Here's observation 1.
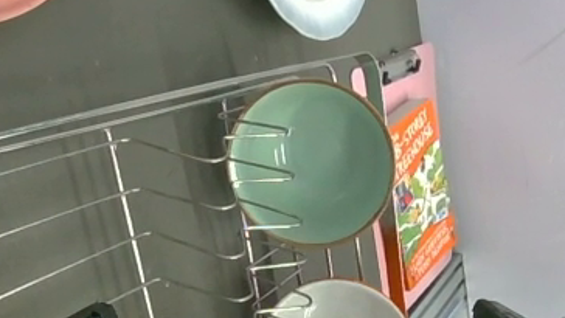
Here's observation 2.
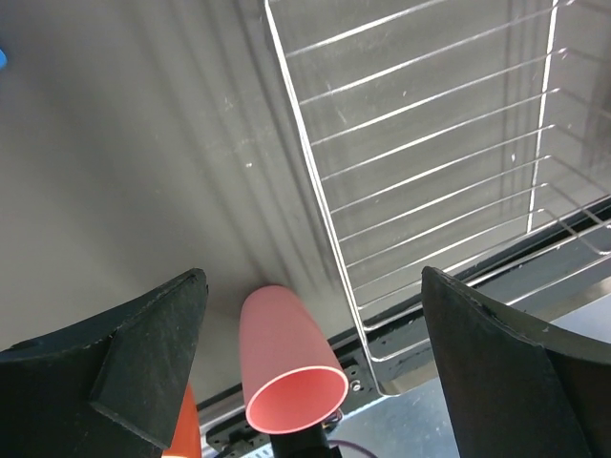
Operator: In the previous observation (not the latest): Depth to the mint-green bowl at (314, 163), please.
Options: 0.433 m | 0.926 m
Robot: 0.433 m
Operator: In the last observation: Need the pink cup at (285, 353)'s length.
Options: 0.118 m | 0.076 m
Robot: 0.118 m
